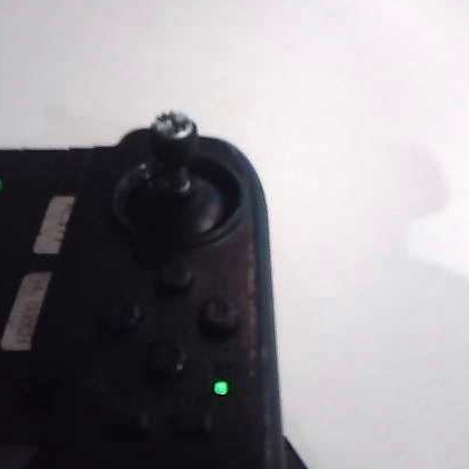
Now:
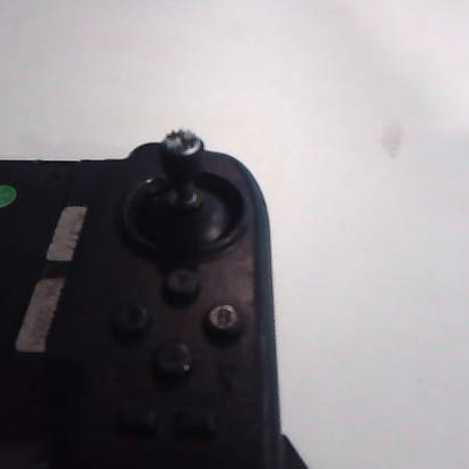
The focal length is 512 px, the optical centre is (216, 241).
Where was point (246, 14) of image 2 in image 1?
out of view
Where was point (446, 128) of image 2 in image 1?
out of view
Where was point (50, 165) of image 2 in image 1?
moved
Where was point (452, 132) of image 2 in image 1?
out of view
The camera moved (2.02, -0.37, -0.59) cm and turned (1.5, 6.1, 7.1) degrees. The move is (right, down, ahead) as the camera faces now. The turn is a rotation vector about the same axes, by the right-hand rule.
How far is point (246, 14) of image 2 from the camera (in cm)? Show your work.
Same point in image 1: out of view, so can't triangulate
Depth by eye ≈ 23.4 cm
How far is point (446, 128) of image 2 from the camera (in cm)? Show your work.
Same point in image 1: out of view, so can't triangulate
Depth by eye ≈ 19.0 cm
